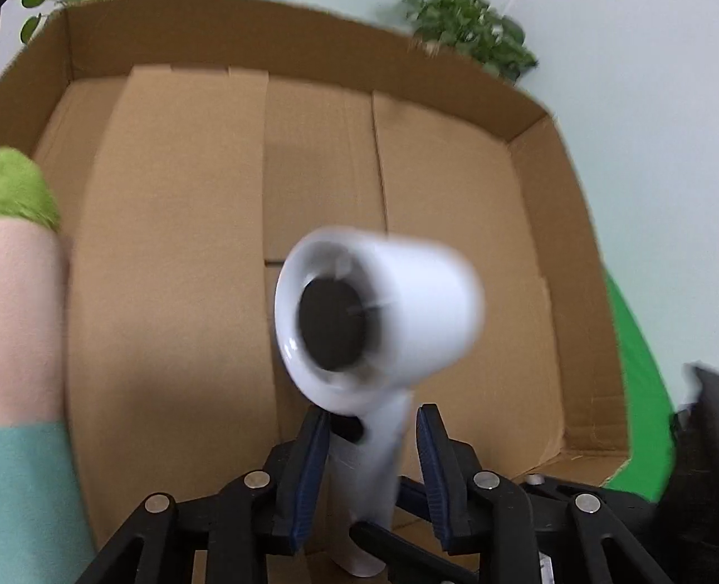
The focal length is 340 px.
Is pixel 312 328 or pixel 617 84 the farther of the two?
pixel 617 84

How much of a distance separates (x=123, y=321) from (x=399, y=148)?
0.240 meters

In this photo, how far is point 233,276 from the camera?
12.4 cm

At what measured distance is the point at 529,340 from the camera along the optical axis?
0.267 meters

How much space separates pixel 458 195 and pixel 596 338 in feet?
0.567

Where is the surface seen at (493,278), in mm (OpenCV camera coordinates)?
(109, -12, 267)

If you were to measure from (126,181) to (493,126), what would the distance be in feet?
1.091

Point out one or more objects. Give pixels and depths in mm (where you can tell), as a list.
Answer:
- white handheld fan (375, 306)
- open cardboard box (558, 173): 271 mm

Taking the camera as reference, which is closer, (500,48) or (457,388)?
(457,388)

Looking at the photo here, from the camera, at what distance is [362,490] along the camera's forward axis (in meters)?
0.112

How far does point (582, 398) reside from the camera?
249 mm

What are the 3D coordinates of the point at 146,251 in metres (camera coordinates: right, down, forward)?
(-0.080, -0.017, 0.111)

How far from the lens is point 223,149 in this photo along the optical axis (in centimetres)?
13.7

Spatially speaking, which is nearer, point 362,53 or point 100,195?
point 100,195

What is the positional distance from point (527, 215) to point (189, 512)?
1.142ft

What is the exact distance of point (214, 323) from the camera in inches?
4.61

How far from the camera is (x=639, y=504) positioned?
0.177ft

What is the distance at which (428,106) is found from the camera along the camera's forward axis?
291 mm
